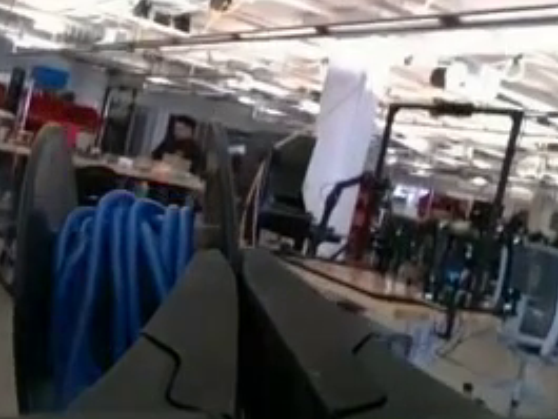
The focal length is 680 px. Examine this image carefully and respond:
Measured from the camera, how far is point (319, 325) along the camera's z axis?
7.9 centimetres

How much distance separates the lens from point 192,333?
74mm

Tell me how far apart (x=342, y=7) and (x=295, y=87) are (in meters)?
0.734

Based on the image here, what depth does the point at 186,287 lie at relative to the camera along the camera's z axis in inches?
3.44

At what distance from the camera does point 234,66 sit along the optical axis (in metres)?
5.659

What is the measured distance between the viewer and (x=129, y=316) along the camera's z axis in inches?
4.50

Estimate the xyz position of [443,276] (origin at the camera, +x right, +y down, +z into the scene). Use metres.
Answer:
(0.821, 0.341, 3.712)

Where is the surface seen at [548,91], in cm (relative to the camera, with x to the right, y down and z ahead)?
(207.0, -93.5, 566.3)

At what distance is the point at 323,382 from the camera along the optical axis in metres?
0.067

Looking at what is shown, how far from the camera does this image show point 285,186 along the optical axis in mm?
4296

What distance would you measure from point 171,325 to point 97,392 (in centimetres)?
1.5

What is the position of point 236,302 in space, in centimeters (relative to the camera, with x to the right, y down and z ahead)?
(-0.6, 1.1, 8.5)

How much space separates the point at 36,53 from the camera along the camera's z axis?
5342mm

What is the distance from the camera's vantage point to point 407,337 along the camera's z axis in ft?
10.998
